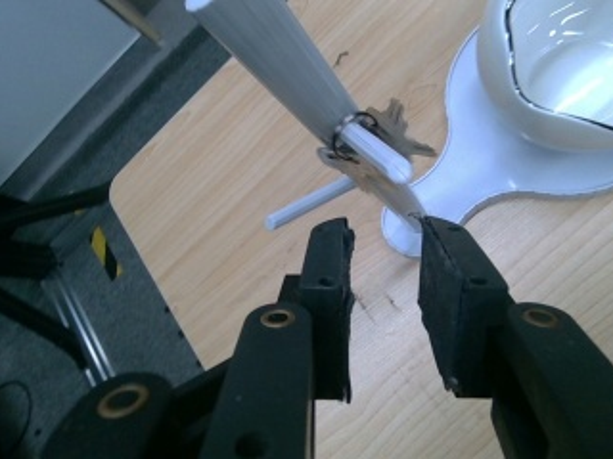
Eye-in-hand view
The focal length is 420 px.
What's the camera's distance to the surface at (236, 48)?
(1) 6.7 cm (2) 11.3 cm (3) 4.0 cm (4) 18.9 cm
2
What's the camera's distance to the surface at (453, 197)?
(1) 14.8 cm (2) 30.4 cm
2
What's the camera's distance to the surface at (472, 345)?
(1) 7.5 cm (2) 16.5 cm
1
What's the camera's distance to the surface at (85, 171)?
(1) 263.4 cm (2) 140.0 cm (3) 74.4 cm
2
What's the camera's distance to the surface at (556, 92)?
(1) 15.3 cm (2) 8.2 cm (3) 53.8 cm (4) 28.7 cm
4
